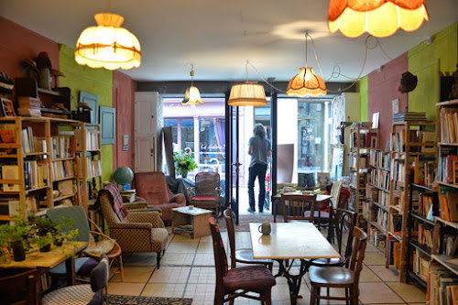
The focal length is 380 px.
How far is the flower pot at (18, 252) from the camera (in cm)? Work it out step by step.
Opposite edges: (17, 240), (20, 261)
Actual size ≈ 17.2 cm
Size in pixels = √((20 - 17)² + (261 - 240)²) = 21 px
Depth = focal length · actual size / size in pixels = 380 · 17.2 / 21 = 311.2 cm
